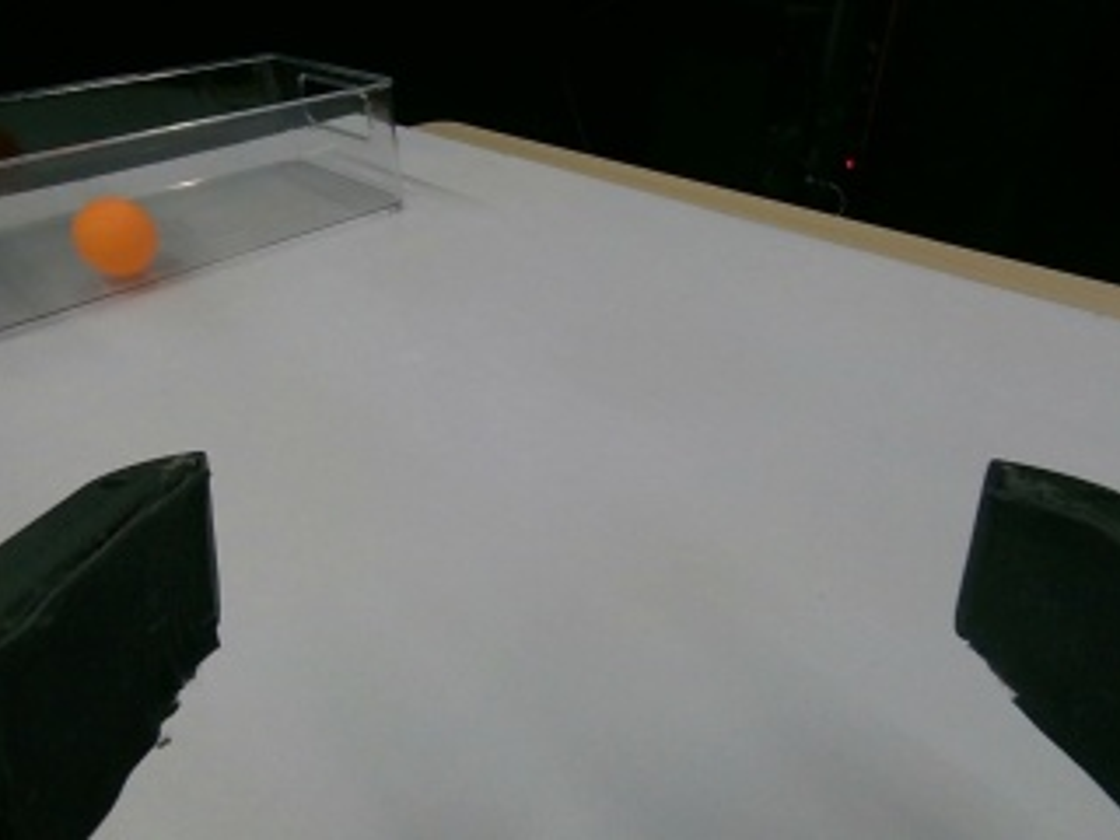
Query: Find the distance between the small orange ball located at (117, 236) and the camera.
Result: 38.3 centimeters
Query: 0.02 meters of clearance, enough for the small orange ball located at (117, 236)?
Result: nope
